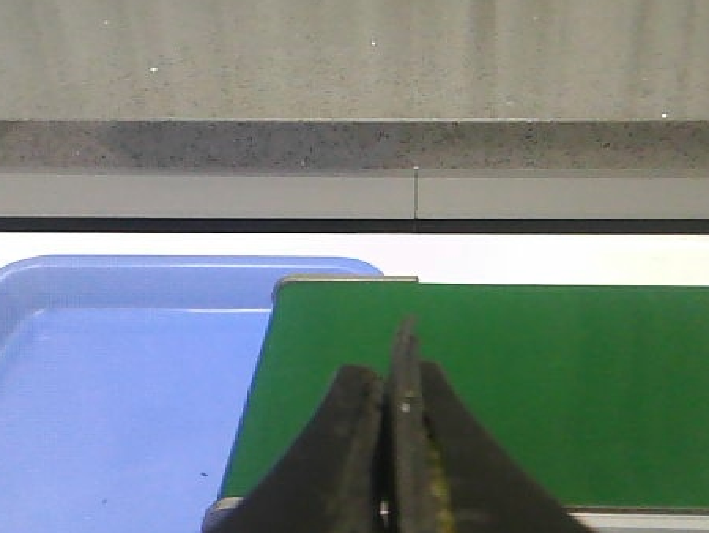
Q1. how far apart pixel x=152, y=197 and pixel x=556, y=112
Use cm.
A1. ~30.3 centimeters

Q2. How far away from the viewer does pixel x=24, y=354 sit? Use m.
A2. It's roughly 0.481 meters from the lens.

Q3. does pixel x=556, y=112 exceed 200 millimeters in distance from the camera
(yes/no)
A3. Yes.

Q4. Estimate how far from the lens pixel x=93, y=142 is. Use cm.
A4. Pixel x=93, y=142 sits about 56.3 centimeters away.

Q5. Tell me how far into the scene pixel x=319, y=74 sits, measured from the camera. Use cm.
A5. That's 61.7 centimeters.

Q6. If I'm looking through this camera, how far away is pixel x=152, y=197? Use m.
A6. Roughly 0.585 meters.

